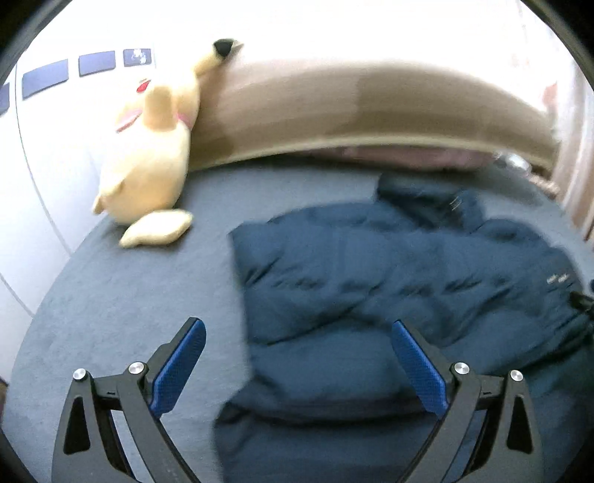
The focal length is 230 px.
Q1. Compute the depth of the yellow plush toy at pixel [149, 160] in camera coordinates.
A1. Approximately 23.5 centimeters

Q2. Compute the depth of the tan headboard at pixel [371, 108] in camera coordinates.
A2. Approximately 34.4 centimeters

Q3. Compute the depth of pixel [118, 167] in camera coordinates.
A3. Approximately 21.5 centimeters

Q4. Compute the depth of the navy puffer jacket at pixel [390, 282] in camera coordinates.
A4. Approximately 15.2 centimeters

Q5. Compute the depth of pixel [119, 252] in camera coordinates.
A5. Approximately 26.5 centimeters

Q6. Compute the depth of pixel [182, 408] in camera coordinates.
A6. Approximately 12.6 centimeters

